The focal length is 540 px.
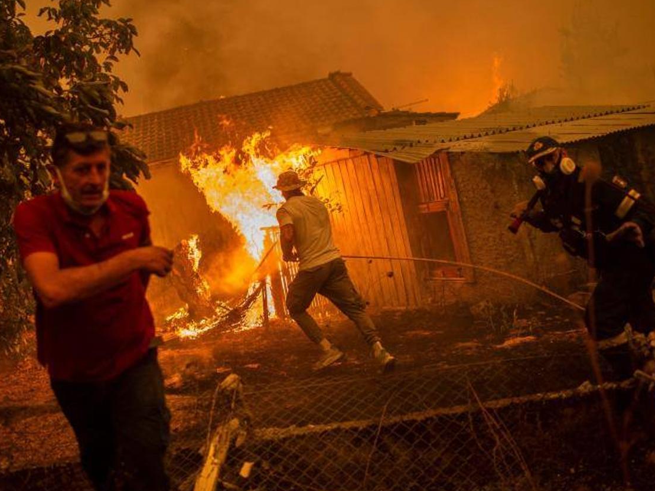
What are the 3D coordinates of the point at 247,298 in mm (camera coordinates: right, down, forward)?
(-1514, 1000, 10222)

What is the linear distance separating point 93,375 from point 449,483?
8.06ft

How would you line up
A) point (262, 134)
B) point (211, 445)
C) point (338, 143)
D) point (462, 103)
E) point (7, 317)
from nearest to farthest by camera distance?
point (211, 445), point (7, 317), point (338, 143), point (262, 134), point (462, 103)

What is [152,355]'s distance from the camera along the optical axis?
256 cm

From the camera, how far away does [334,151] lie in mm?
11042

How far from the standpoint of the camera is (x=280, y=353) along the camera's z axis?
26.1 feet

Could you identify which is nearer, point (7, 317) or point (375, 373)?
point (375, 373)

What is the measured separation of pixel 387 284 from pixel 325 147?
9.61 ft

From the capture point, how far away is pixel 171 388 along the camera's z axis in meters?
6.47

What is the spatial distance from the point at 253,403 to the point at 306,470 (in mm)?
1676

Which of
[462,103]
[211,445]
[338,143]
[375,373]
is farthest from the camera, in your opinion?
[462,103]

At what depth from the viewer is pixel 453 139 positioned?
956cm

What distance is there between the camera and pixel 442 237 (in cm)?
1031

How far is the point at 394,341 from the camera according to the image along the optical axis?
26.0 ft

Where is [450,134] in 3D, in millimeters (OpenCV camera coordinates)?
(2355, -2133, 10488)

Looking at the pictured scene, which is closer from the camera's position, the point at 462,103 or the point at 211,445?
the point at 211,445

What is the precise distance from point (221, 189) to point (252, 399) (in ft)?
29.9

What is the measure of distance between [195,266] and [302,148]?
3635 mm

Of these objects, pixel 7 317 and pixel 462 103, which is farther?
pixel 462 103

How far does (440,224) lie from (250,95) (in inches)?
625

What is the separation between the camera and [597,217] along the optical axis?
4169 mm

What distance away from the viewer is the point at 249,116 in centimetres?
2214

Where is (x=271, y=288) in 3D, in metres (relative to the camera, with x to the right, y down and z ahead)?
(-1.06, 0.81, 10.20)
